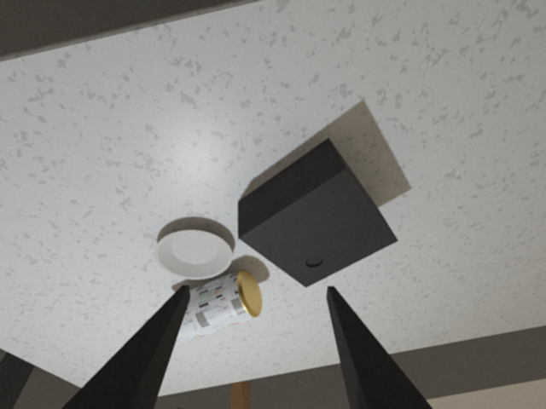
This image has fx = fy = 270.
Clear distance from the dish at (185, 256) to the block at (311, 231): 4 cm
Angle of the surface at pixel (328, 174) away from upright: 1°
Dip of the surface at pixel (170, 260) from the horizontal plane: 39°
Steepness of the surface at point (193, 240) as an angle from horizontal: 0°
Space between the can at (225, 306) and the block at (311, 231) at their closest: 7 cm
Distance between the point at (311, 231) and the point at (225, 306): 16 cm
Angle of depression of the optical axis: 50°
